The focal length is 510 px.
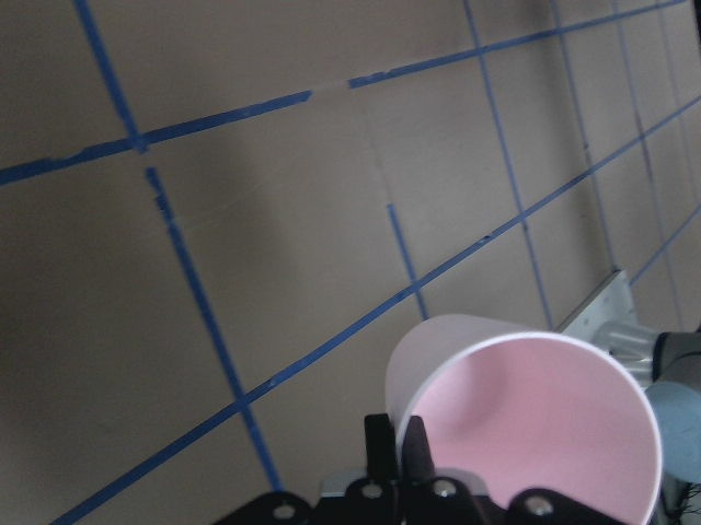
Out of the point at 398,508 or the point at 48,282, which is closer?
the point at 398,508

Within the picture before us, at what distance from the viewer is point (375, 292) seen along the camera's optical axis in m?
0.56

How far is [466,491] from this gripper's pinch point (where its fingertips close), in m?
0.05

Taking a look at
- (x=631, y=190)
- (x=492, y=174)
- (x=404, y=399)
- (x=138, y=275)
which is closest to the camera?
(x=404, y=399)

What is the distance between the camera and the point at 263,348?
46.9cm

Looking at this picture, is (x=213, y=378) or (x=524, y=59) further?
(x=524, y=59)

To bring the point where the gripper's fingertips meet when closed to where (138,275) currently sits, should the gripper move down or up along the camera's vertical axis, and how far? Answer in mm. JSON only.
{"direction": "up", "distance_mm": 49}

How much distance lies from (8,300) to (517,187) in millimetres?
639

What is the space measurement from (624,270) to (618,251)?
0.04m

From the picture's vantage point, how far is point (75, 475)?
366mm

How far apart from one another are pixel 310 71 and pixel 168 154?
0.18 m

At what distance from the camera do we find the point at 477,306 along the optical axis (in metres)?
0.67

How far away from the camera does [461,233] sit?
0.66m

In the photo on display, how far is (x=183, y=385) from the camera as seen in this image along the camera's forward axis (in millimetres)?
420

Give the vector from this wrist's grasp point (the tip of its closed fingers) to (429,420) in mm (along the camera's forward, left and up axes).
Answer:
(58, -20, -10)

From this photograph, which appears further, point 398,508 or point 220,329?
point 220,329

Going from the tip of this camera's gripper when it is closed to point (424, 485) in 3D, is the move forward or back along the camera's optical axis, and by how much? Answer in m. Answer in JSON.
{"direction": "back", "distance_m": 0.043}

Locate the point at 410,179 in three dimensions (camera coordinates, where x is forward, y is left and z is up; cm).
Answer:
(60.4, -6.7, 10.1)

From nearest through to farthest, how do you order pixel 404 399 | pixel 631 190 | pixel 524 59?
pixel 404 399, pixel 524 59, pixel 631 190

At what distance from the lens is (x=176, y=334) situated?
41.9cm

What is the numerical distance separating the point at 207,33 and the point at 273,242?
0.20 metres

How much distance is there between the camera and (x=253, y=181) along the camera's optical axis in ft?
1.55

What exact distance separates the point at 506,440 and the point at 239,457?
0.31m

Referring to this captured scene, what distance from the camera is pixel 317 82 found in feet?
1.72

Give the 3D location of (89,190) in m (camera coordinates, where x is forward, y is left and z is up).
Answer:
(0.383, 0.200, 0.056)

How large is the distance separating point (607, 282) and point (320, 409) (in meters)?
0.64

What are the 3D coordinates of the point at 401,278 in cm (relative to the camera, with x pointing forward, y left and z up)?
(58.6, -5.5, -1.6)
